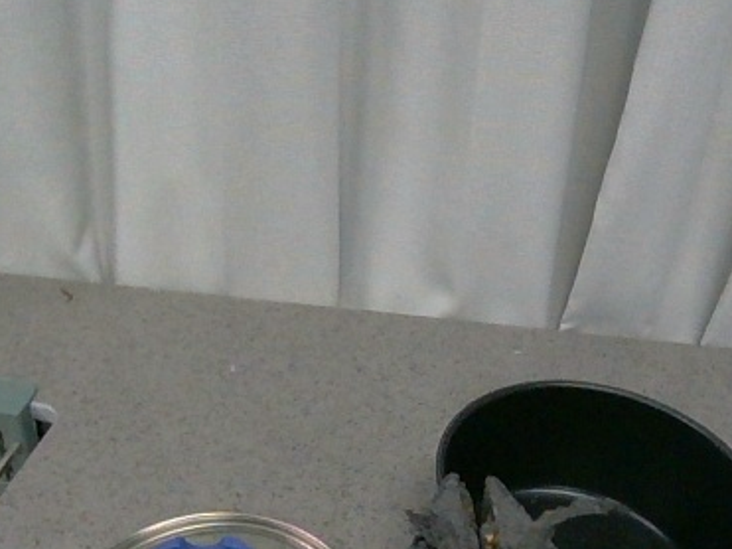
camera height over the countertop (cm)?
36.0 centimeters.

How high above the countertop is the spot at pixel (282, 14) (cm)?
24.5 centimeters.

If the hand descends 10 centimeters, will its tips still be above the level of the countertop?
Yes.

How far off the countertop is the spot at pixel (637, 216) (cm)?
11.9 centimeters.

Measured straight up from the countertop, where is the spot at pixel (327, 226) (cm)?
8.0 centimeters.

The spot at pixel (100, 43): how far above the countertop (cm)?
20.9 centimeters.

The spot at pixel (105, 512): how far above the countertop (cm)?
0.0 centimeters.

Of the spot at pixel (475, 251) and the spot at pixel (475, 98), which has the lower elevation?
The spot at pixel (475, 251).

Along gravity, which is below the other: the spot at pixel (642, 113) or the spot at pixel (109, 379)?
The spot at pixel (109, 379).

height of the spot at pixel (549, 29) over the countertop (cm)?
25.1 centimeters.

